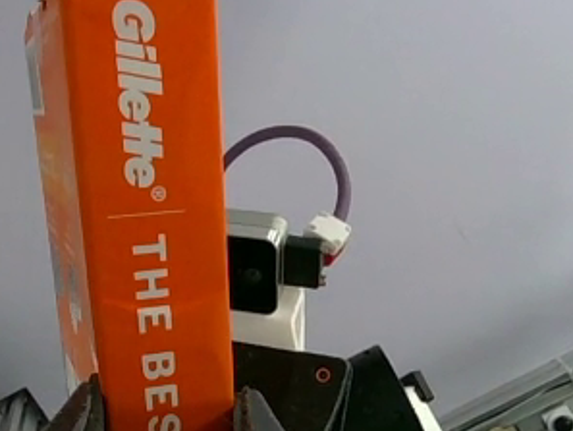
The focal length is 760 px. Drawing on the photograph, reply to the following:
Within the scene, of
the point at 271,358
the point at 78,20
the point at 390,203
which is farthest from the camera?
the point at 390,203

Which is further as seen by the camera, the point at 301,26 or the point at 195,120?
the point at 301,26

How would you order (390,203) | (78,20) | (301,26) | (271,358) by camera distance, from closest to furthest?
(78,20)
(271,358)
(301,26)
(390,203)

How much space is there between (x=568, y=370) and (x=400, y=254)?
245 mm

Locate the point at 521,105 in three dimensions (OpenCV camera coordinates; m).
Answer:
(0.249, -0.115, 0.860)

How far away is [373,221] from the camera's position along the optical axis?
87.3 cm

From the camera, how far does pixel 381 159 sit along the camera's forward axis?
33.64 inches

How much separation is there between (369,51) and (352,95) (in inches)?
1.85

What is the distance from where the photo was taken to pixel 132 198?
4.80 inches

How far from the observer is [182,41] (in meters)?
0.121

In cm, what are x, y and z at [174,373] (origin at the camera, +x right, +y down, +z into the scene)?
(-1.9, 2.7, 12.9)

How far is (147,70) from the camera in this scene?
120 mm

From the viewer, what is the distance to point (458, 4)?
0.821 m

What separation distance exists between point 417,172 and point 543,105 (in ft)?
0.486

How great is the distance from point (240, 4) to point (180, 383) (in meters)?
0.700

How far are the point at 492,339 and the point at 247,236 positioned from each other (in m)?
0.681

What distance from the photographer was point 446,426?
928mm

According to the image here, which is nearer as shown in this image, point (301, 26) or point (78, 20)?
point (78, 20)

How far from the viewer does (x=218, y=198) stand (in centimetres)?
12.7

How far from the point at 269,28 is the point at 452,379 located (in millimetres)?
473

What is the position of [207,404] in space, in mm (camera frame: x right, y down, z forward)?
(-14, 34, 133)

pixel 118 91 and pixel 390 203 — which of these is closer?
pixel 118 91

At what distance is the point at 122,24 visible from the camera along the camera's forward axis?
0.118 m
